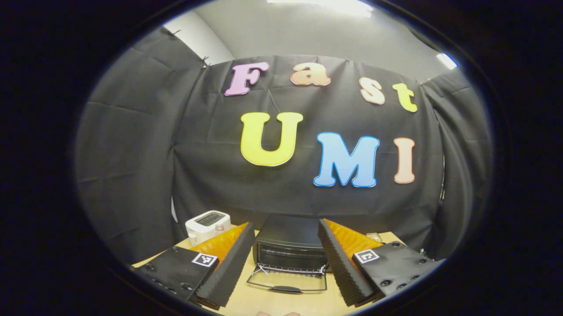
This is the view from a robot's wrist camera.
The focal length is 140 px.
Depth reading at the spot at (x=293, y=196)? Use m. Tell me briefly.
Roughly 0.721m.

Estimate how far the spot at (x=321, y=185) lies from the spot at (x=354, y=196) in the physical scene. Use m. Tell me briefly.
They're about 0.206m apart.

Let me know the depth of the spot at (x=321, y=185). Use m. Tell me briefly.
It's 0.706m away.

Please determine whether the spot at (x=354, y=196) is closer to the camera than the spot at (x=271, y=87).
yes

